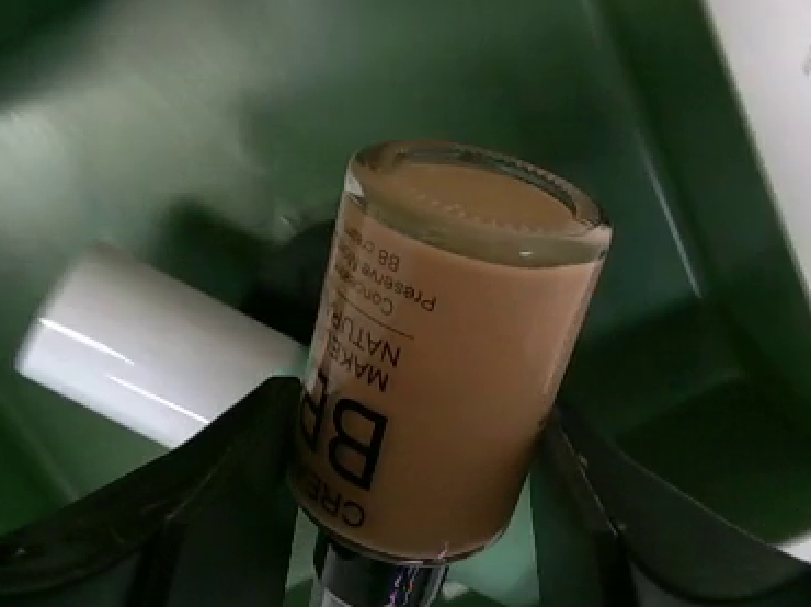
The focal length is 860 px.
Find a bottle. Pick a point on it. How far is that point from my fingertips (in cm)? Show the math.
Where the fingertips would meet: at (414, 402), depth ≈ 14.9 cm
Bottle: at (465, 259), depth ≈ 10.6 cm
Forward = object depth - fingertip depth = 10.6 - 14.9 = -4.3 cm
Right of the fingertips ≈ 0.8 cm
Down from the fingertips ≈ -2.2 cm
Total distance = sqrt(forward^2 + right^2 + down^2) = sqrt((-4.3)^2 + 0.8^2 + (-2.2)^2) = 4.9 cm
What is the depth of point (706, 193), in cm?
20.3
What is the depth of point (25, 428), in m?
0.22
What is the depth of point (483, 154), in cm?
13.1
